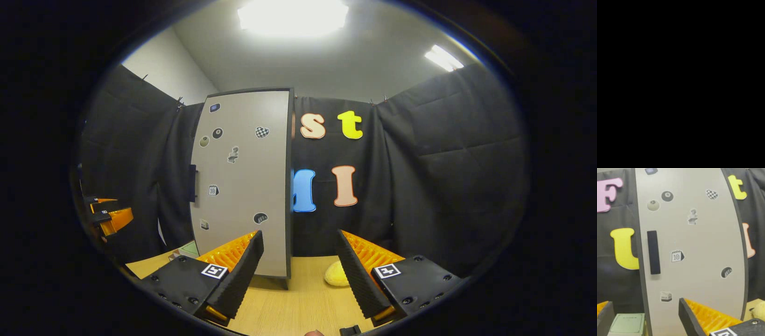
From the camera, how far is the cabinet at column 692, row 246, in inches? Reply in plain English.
The z-distance from the camera to the cabinet at column 692, row 246 is 20.2 inches.

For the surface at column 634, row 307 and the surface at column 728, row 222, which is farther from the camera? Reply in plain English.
Of the surface at column 634, row 307 and the surface at column 728, row 222, the one farther from the camera is the surface at column 634, row 307.

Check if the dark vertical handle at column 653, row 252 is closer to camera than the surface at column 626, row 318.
Yes.

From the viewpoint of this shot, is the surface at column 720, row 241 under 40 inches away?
Yes.

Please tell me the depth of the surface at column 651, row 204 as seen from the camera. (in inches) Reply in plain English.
The camera sees the surface at column 651, row 204 at a depth of 19.5 inches.

